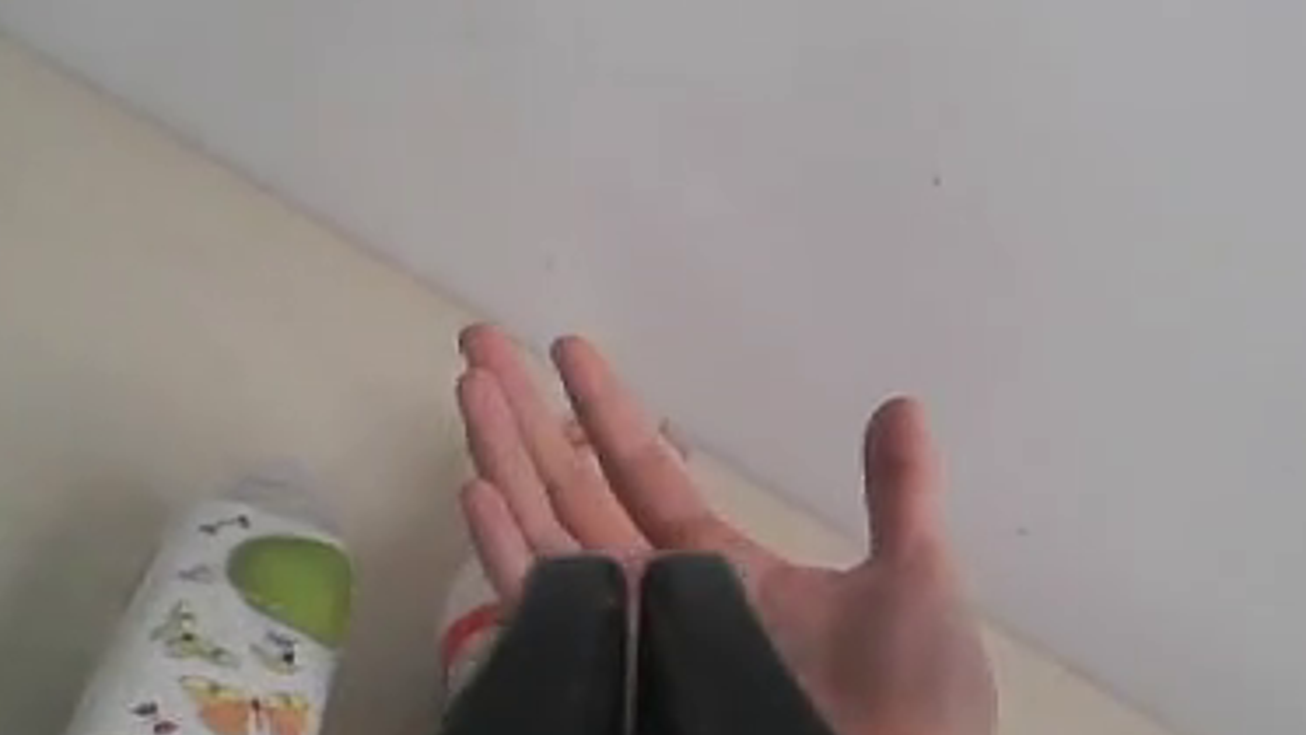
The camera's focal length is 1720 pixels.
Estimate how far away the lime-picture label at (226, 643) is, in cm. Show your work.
Actual size ≈ 5.7 cm
Edge pixels: (131, 607), (328, 681)
Apparent size = √((328 - 131)² + (681 - 607)²) = 210 px
Distance from the camera = focal length · actual size / apparent size = 1720 · 5.7 / 210 = 46.7 cm
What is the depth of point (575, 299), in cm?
81.1
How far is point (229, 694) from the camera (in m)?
0.442
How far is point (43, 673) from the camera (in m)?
0.519
